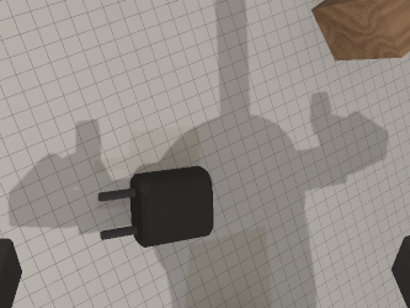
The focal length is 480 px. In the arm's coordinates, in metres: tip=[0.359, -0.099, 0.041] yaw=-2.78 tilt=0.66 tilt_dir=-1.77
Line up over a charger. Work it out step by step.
Charger: pixel (166, 206)
Going straight down, the gripper lands at: (103, 175)
Error right in the picture ≈ 0.025 m
Error up in the picture ≈ -0.013 m
Picture right, in the arm's axes = (cos(yaw), sin(yaw)) = (cos(-2.78), sin(-2.78)) = (-0.935, -0.354)
Picture up, in the arm's axes = (-sin(yaw), cos(yaw)) = (0.354, -0.935)
Move = error right × picture right + error up × picture up = 0.025 × (-0.935, -0.354) + (-0.013) × (0.354, -0.935) = (-0.028, 0.003) m
New position = tip + move = (0.359, -0.099) + (-0.028, 0.003) = (0.331, -0.096) m
Length of the move = √((-0.028)² + 0.003²) = 0.028 m
Lined up already (within 0.02 m)? 0.028 ≥ 0.02, so no
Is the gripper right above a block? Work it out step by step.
Block: pixel (399, 2)
Going straight down, the gripper lands at: (103, 175)
Error right in the picture ≈ 0.143 m
Error up in the picture ≈ 0.087 m
Picture right, in the arm's axes = (cos(yaw), sin(yaw)) = (cos(-2.78), sin(-2.78)) = (-0.935, -0.354)
Picture up, in the arm's axes = (-sin(yaw), cos(yaw)) = (0.354, -0.935)
Move = error right × picture right + error up × picture up = 0.143 × (-0.935, -0.354) + 0.087 × (0.354, -0.935) = (-0.103, -0.132) m
New position = tip + move = (0.359, -0.099) + (-0.103, -0.132) = (0.256, -0.231) m
Length of the move = √((-0.103)² + (-0.132)²) = 0.167 m
Lined up (within 0.02 m)? 0.167 ≥ 0.02, so no
